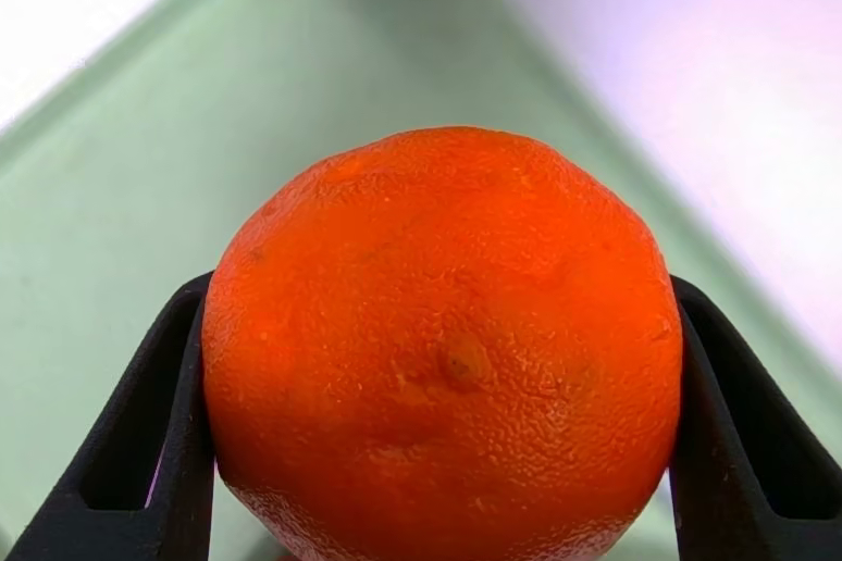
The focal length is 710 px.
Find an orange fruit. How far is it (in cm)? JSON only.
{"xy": [443, 329], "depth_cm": 8.0}
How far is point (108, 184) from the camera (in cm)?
26.1
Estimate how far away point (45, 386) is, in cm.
25.6
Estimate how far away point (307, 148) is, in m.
0.263
